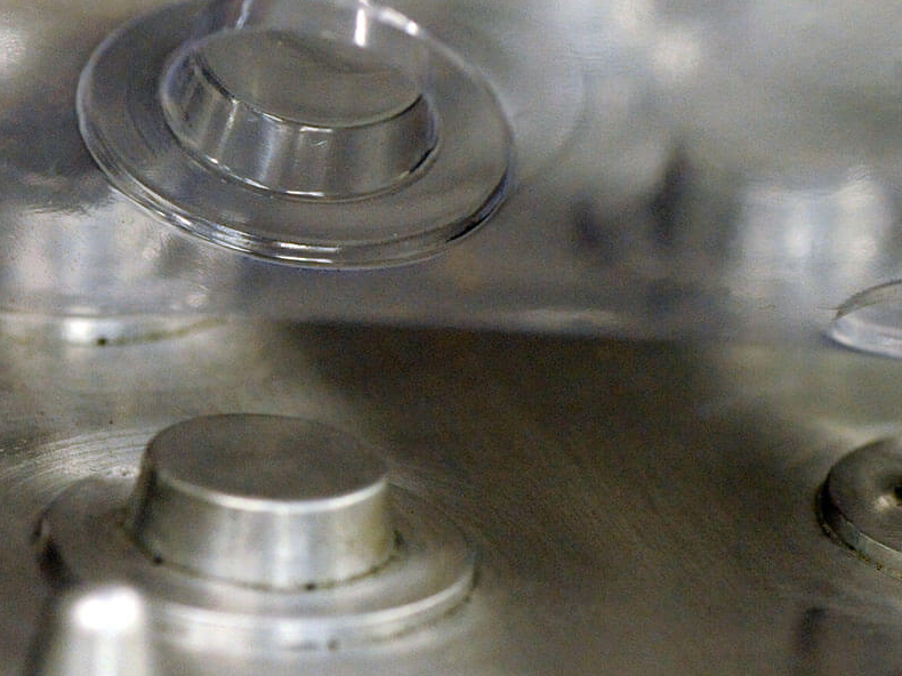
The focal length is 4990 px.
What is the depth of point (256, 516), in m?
0.405
